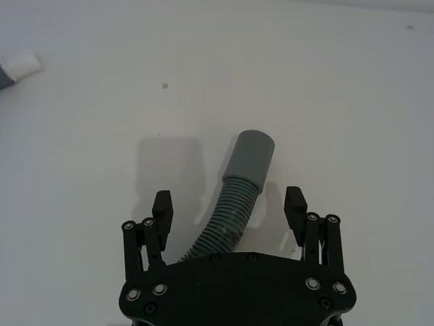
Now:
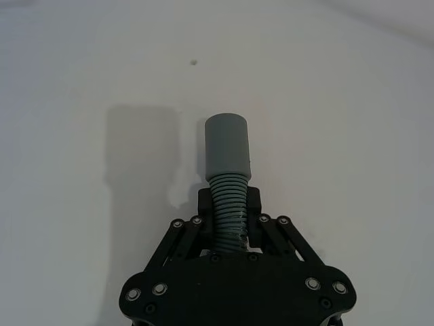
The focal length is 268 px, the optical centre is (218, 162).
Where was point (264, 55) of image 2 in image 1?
[225, 65]
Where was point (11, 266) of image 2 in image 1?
[21, 313]
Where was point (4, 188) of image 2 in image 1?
[6, 242]
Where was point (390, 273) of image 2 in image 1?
[391, 246]
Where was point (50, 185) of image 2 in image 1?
[46, 230]
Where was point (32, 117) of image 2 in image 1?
[22, 173]
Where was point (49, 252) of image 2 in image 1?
[54, 292]
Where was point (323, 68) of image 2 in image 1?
[285, 63]
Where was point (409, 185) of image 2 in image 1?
[395, 154]
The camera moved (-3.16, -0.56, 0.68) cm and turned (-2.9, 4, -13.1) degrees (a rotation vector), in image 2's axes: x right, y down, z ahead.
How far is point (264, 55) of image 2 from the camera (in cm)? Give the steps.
In image 1: (225, 65)
Lens distortion: small
Without the rotation = (225, 65) rotated by (2.9, -4, 13.1) degrees = (230, 52)
Disparity in x = 230 − 264 = -34 px
Pixels from centre = 230 − 218 = 12 px
Depth = (focal length × move right − pixels from centre × move ahead) ÷ disparity = (268 × (-3.16) − 12 × 0.68) ÷ (-34) = (-846.88 − 8.16) ÷ (-34) = -855.04 ÷ (-34) = 25.1 cm
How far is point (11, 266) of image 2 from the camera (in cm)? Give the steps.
In image 1: (21, 313)
Lens distortion: small
Without the rotation = (21, 313) rotated by (2.9, -4, 13.1) degrees = (-34, 252)
Disparity in x = -34 − 11 = -45 px
Pixels from centre = -34 − 218 = -252 px
Depth = (focal length × move right − pixels from centre × move ahead) ÷ disparity = (268 × (-3.16) − (-252) × 0.68) ÷ (-45) = (-846.88 − (-171.36)) ÷ (-45) = -675.52 ÷ (-45) = 15.0 cm
